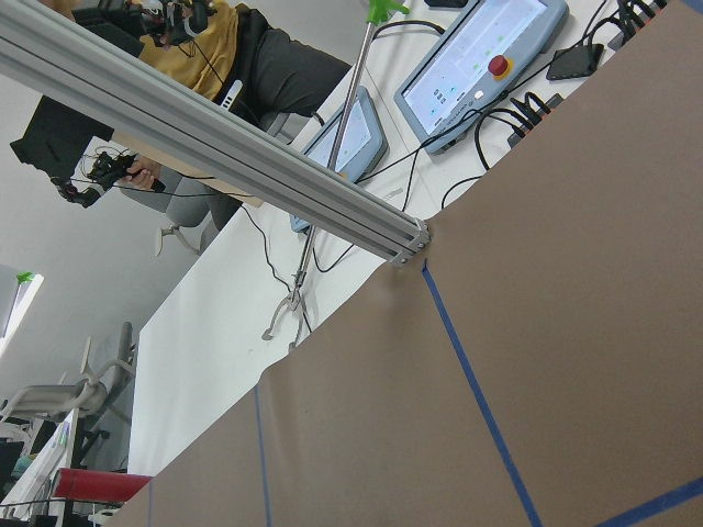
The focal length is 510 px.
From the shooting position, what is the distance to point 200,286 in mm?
1490

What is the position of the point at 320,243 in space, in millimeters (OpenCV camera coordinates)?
(-70, -40, 1083)

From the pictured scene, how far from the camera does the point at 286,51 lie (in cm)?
145.7

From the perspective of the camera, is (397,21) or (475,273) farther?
(397,21)

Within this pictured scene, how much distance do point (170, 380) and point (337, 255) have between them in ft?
2.35

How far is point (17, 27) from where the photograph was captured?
1.301 feet

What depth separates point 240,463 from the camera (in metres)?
0.84

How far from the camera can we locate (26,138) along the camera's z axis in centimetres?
110.7

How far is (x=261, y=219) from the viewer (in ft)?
4.35

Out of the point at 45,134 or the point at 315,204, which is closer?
the point at 315,204

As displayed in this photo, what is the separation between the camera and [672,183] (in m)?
0.47

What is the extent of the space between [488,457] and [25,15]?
1.847 feet

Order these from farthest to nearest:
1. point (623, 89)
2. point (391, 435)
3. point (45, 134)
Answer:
point (45, 134) → point (391, 435) → point (623, 89)

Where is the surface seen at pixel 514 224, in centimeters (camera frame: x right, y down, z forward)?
(18.5, -4.3, 58.2)

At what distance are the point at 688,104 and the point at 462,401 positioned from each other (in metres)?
0.37

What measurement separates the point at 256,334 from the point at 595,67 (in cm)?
83.8

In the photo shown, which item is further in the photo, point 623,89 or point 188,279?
point 188,279

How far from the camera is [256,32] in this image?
1.53 metres

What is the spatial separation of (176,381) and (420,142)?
0.95 m

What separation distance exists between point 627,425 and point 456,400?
7.13 inches

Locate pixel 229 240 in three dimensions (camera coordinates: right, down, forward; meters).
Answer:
(-0.353, -0.060, 1.448)

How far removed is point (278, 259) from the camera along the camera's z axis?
119.1 cm

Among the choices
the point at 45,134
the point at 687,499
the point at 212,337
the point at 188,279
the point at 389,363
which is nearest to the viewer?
the point at 687,499
